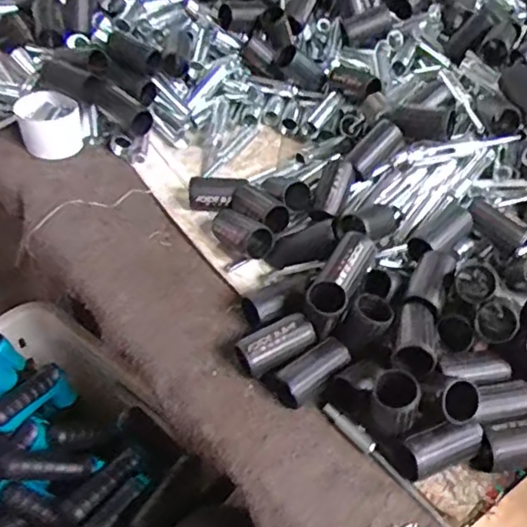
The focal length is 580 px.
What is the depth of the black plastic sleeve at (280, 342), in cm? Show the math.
Edge pixels: (240, 364), (310, 323)
Actual span ≈ 6.7 cm
Span in the image = √((310 - 240)² + (364 - 323)²) = 81 px
Distance = focal length · actual span / span in the image = 580 · 6.7 / 81 = 48.0 cm
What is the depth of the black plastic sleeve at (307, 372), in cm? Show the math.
Edge pixels: (278, 399), (345, 346)
Actual span ≈ 6.8 cm
Span in the image = √((345 - 278)² + (399 - 346)²) = 85 px
Distance = focal length · actual span / span in the image = 580 · 6.8 / 85 = 46.4 cm
